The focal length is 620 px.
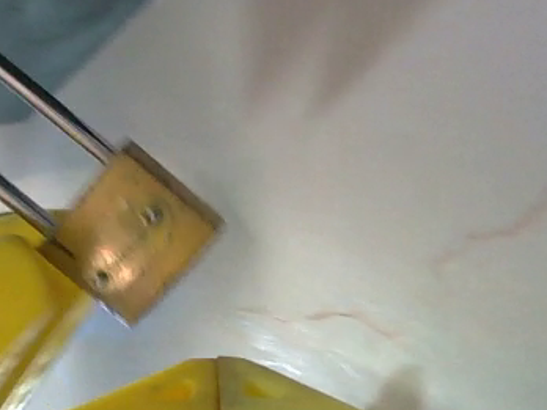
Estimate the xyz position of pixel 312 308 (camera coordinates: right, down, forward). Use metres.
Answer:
(0.007, 0.020, 0.123)

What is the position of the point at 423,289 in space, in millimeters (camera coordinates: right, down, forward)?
(23, 13, 101)

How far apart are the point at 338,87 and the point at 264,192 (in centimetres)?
3.1

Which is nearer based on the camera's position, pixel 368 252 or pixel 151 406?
pixel 151 406

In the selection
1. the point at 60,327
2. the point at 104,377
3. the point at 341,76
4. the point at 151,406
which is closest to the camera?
the point at 151,406

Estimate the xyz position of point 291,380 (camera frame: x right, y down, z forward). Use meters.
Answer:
(0.002, 0.024, 0.085)

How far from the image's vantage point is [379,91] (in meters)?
0.10

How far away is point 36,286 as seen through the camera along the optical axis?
107 millimetres

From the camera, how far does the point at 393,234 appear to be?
10.3 cm

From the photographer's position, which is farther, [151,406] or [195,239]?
[195,239]

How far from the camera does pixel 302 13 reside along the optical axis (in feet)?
0.35

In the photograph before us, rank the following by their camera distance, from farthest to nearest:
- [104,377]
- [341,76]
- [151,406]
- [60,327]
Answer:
[104,377], [60,327], [341,76], [151,406]

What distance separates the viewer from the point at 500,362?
0.306ft

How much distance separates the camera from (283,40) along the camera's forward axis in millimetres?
113

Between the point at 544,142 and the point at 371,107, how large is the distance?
2.8 cm

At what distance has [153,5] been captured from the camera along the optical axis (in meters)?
0.14

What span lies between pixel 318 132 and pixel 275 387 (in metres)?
0.05

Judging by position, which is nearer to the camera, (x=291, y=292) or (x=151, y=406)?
(x=151, y=406)

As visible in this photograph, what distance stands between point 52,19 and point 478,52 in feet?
0.33

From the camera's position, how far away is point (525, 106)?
0.268 ft

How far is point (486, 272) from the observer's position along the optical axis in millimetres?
92

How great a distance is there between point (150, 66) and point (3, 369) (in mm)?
80
